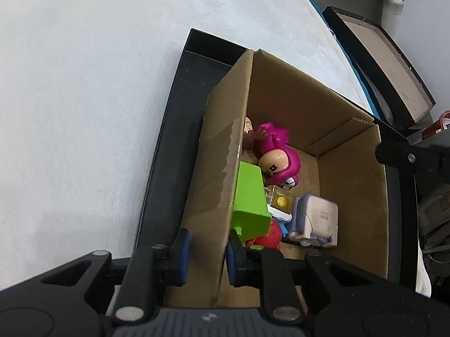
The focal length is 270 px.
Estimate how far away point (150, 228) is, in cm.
19.5
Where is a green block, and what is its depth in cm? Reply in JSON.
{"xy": [250, 214], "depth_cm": 16.4}
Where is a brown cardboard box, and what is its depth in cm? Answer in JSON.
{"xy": [334, 137], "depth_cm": 23.8}
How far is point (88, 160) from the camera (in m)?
0.196
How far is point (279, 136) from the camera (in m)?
0.229
